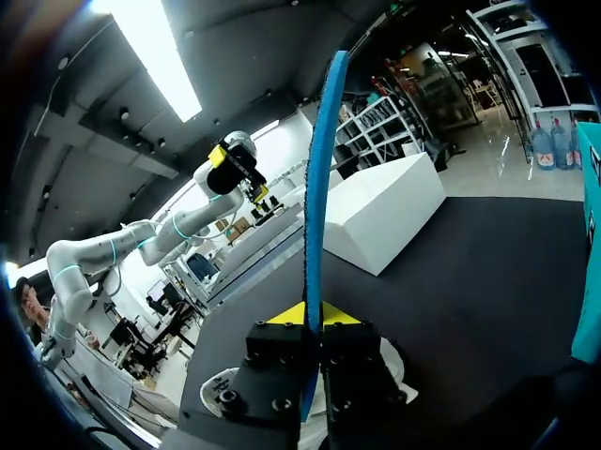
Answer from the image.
- What's the camera depth reading for pixel (x=455, y=177)? Tell me briefly.
- The distance from the camera to pixel (x=455, y=177) is 2.03 m.
- In this image, which is closer: pixel (x=174, y=184) or pixel (x=407, y=315)? Tell me briefly.
- Checking pixel (x=174, y=184) against pixel (x=407, y=315), the one with less depth is pixel (x=407, y=315).
- Which is at a greater distance from the camera, pixel (x=226, y=287) or pixel (x=363, y=130)? Tell me briefly.
- When pixel (x=226, y=287) and pixel (x=363, y=130) are compared by camera distance, the farther is pixel (x=363, y=130).
- Find the distance between pixel (x=224, y=119) and the camera. Tell me briefly.
- Pixel (x=224, y=119) lies at roughly 3.98 m from the camera.
- Looking at this photo, what's the depth of pixel (x=300, y=66)? Tell me briefly.
- The depth of pixel (x=300, y=66) is 3.33 m.
- Quick check: how far is pixel (x=363, y=130) from pixel (x=300, y=66)? Tell me briefly.
- The vector from pixel (x=363, y=130) to pixel (x=300, y=66) has a length of 2.20 m.
- Let me check the distance from pixel (x=224, y=119) to pixel (x=174, y=184). Tell me briefly.
- The distance separating pixel (x=224, y=119) and pixel (x=174, y=184) is roughly 2.05 m.
- how far pixel (x=455, y=177) from pixel (x=407, y=315)
Tell me briefly.
- Pixel (x=455, y=177) and pixel (x=407, y=315) sit about 2.58 m from each other.
